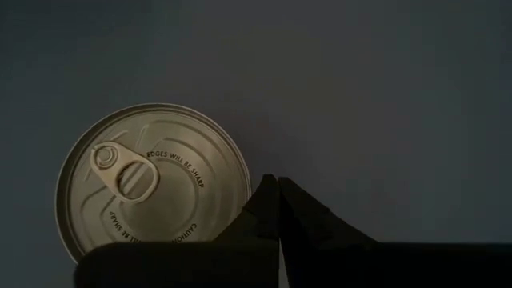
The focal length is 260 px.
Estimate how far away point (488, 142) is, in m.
0.169
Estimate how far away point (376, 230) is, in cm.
15.9
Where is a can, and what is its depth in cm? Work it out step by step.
Position in the image: (154, 182)
Endpoints: (56, 191), (244, 161)
Apparent size = √((244 − 56)² + (191 − 161)²) = 190 px
Real size ≈ 8.7 cm
Depth = focal length × real size ÷ apparent size = 260 × 8.7 ÷ 190 = 11.9 cm
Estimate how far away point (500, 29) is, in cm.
17.5
